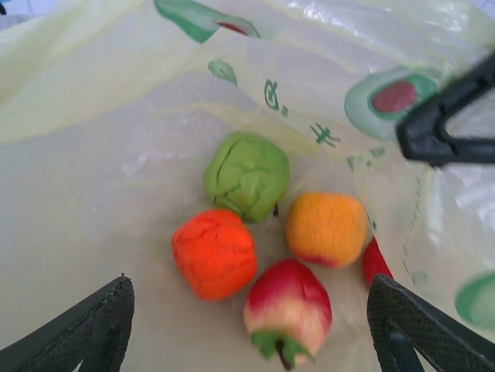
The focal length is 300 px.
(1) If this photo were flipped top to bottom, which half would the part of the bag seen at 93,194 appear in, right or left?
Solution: Left
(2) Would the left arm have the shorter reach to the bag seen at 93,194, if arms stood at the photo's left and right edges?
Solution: Yes
